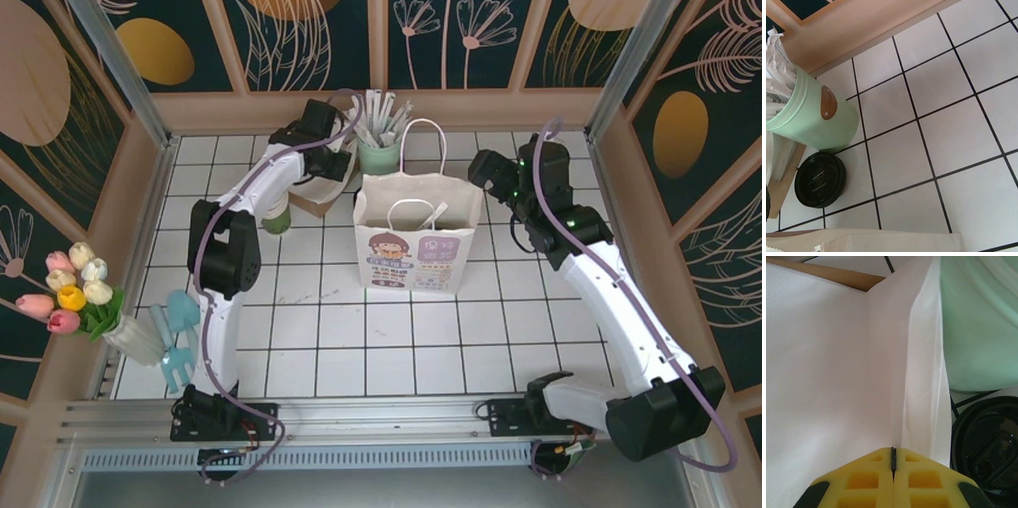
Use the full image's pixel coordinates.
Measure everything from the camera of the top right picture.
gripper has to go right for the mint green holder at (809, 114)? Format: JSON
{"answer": false}
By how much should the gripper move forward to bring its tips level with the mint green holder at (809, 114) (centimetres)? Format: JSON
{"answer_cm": 26.4}
